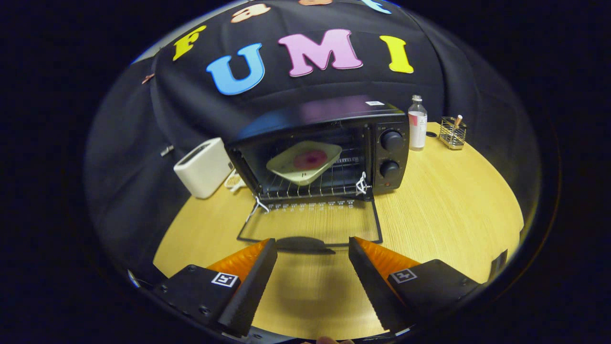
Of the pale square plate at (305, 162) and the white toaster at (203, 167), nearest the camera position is the pale square plate.
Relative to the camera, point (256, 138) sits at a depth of 24.6 centimetres.
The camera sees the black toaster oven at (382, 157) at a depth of 24.2 centimetres.
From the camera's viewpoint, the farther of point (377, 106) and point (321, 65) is point (321, 65).
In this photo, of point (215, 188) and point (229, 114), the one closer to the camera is point (215, 188).
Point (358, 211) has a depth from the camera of 29.9 centimetres.
